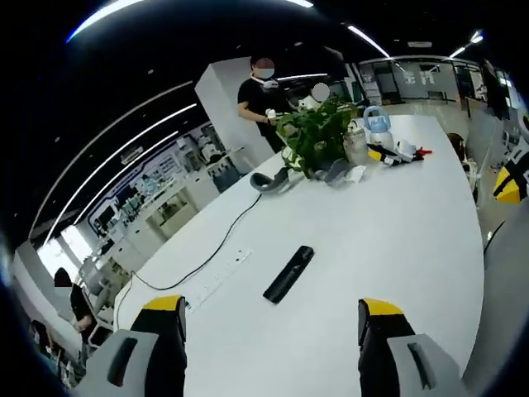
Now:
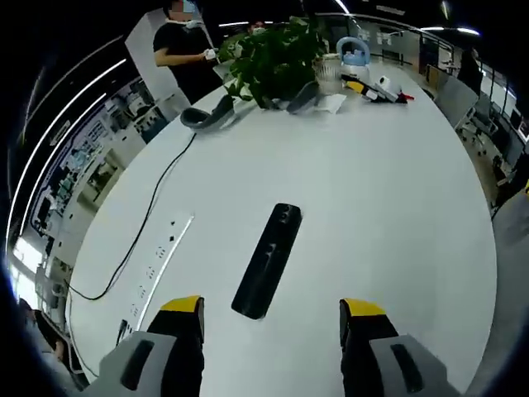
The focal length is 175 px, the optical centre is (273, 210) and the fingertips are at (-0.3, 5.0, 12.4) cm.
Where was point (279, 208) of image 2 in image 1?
[302, 248]
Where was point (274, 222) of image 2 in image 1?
[298, 255]
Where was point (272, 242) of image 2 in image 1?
[295, 265]
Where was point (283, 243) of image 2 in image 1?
[300, 268]
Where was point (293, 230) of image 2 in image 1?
[306, 262]
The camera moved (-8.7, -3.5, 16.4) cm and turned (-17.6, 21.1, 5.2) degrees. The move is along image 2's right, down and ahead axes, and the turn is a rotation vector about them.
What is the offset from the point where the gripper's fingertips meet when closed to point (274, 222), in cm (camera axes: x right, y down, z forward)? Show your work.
In image 1: (298, 255)
Lens distortion: small
Corrected for the turn = (298, 255) rotated by (17.6, -21.1, -5.2) degrees = (234, 201)
Shift in x = 234 - 274 = -40 px
Pixels from centre = 234 - 273 = -39 px
Depth = (focal length * move right - pixels from centre * move ahead) / shift = (175 * (-8.7) - (-39) * 16.4) / (-40) = (-1522.5 - (-639.6)) / (-40) = -882.9 / (-40) = 22.1 cm
Right of the camera = (x - centre x) * depth / focal length = (274 - 273) * 22.1 / 175 = 0.1 cm
Down from the camera = (y - centre y) * depth / focal length = (222 - 210) * 22.1 / 175 = 1.5 cm
Offset = (right, down, depth) - fingertips = (0.1, 1.5, 22.1) - (-0.3, 5.0, 12.4) = (0.4, -3.5, 9.7) cm
Between the fingers? no
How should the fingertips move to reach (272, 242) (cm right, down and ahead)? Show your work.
In image 1: (295, 265)
Lens distortion: small
Corrected for the turn = (295, 265) rotated by (17.6, -21.1, -5.2) degrees = (232, 210)
Shift in x = 232 - 272 = -40 px
Pixels from centre = 232 - 273 = -41 px
Depth = (focal length * move right - pixels from centre * move ahead) / shift = (175 * (-8.7) - (-41) * 16.4) / (-40) = (-1522.5 - (-672.4)) / (-40) = -850.1 / (-40) = 21.3 cm
Right of the camera = (x - centre x) * depth / focal length = (272 - 273) * 21.3 / 175 = -0.1 cm
Down from the camera = (y - centre y) * depth / focal length = (242 - 210) * 21.3 / 175 = 3.9 cm
Offset = (right, down, depth) - fingertips = (-0.1, 3.9, 21.3) - (-0.3, 5.0, 12.4) = (0.2, -1.1, 8.9) cm
Between the fingers? no
